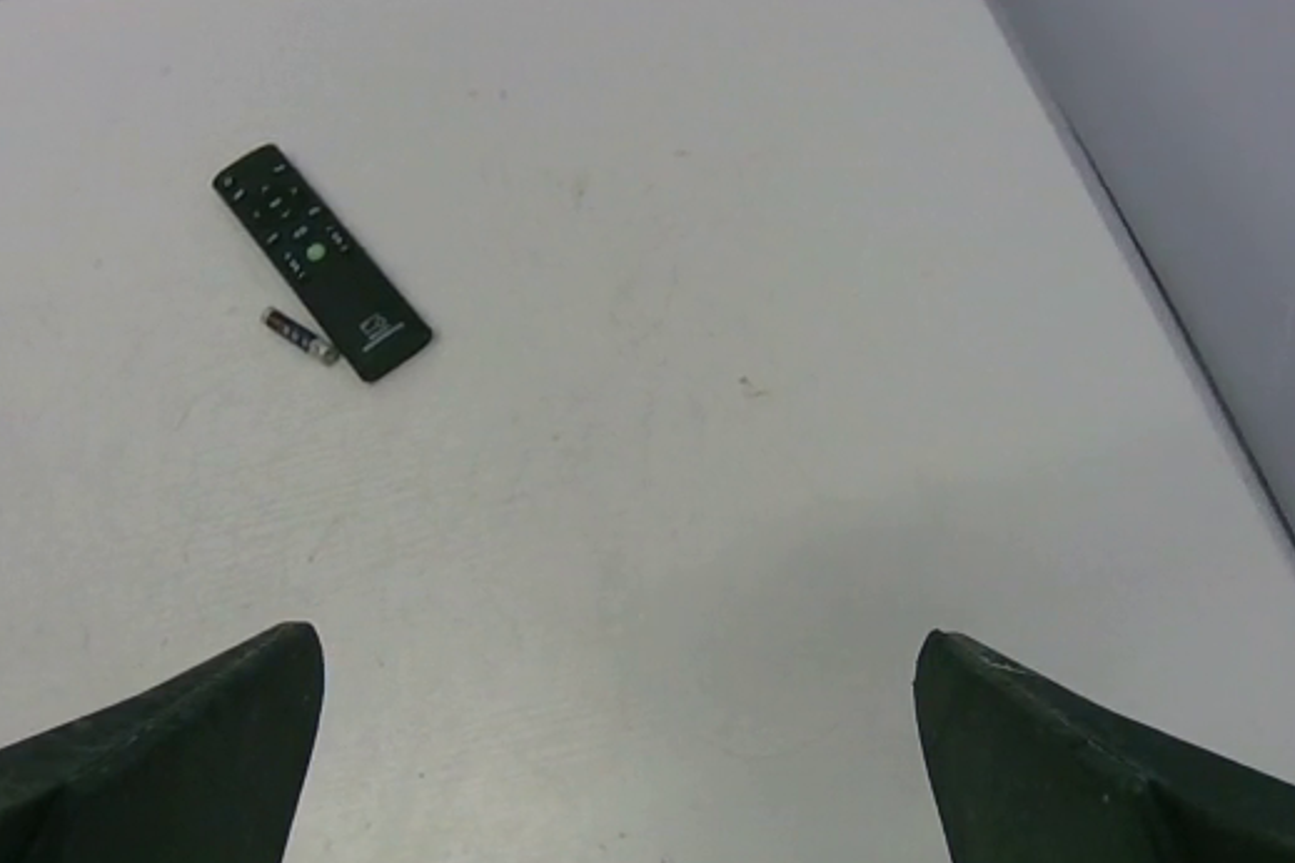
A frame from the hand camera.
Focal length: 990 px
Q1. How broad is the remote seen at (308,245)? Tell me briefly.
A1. Somewhere near 0.037 m.

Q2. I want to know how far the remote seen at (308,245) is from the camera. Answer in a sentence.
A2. It's roughly 0.470 m from the lens.

